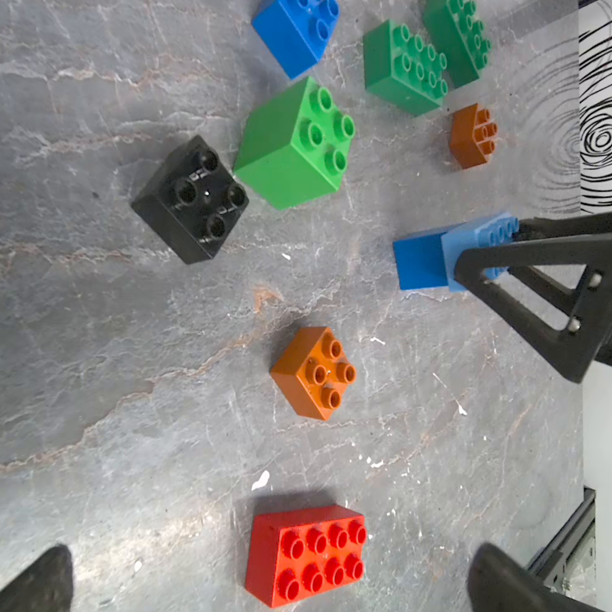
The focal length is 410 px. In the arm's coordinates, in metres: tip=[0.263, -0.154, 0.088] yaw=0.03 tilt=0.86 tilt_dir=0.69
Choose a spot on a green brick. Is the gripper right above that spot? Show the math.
Green brick: at (294, 148)
Spot straight below the gripper: (121, 477)
Offset right in the image: about 0.053 m
Offset up in the image: about 0.117 m
Image right, in the arm's axes = (cos(yaw), sin(yaw)) = (cos(0.03), sin(0.03)) = (1.000, 0.030)
Image up, in the arm's axes = (-sin(yaw), cos(yaw)) = (-0.030, 1.000)
Move = offset right * image right + offset up * image up = 0.053 * (1.000, 0.030) + 0.117 * (-0.030, 1.000) = (0.049, 0.119) m
Goal = tip + move = (0.263, -0.154) + (0.049, 0.119) = (0.312, -0.035) m
Distance to move = sqrt(0.049^2 + 0.119^2) = 0.129 m
Lined up (within 0.02 m)? 0.129 >= 0.02, so no
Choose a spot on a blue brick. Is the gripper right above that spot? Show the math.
Blue brick: at (294, 20)
Spot straight below the gripper: (121, 477)
Offset right in the image: about 0.072 m
Offset up in the image: about 0.184 m
Image right, in the arm's axes = (cos(yaw), sin(yaw)) = (cos(0.03), sin(0.03)) = (1.000, 0.030)
Image up, in the arm's axes = (-sin(yaw), cos(yaw)) = (-0.030, 1.000)
Move = offset right * image right + offset up * image up = 0.072 * (1.000, 0.030) + 0.184 * (-0.030, 1.000) = (0.066, 0.186) m
Goal = tip + move = (0.263, -0.154) + (0.066, 0.186) = (0.329, 0.032) m
Distance to move = sqrt(0.066^2 + 0.186^2) = 0.197 m
Lined up (within 0.02 m)? 0.197 >= 0.02, so no
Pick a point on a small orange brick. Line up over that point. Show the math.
Small orange brick: at (315, 375)
Spot straight below the gripper: (121, 477)
Offset right in the image: about 0.087 m
Offset up in the image: about 0.031 m
Image right, in the arm's axes = (cos(yaw), sin(yaw)) = (cos(0.03), sin(0.03)) = (1.000, 0.030)
Image up, in the arm's axes = (-sin(yaw), cos(yaw)) = (-0.030, 1.000)
Move = offset right * image right + offset up * image up = 0.087 * (1.000, 0.030) + 0.031 * (-0.030, 1.000) = (0.086, 0.034) m
Goal = tip + move = (0.263, -0.154) + (0.086, 0.034) = (0.349, -0.120) m
Distance to move = sqrt(0.086^2 + 0.034^2) = 0.092 m
Lined up already (within 0.02 m)? 0.092 >= 0.02, so no
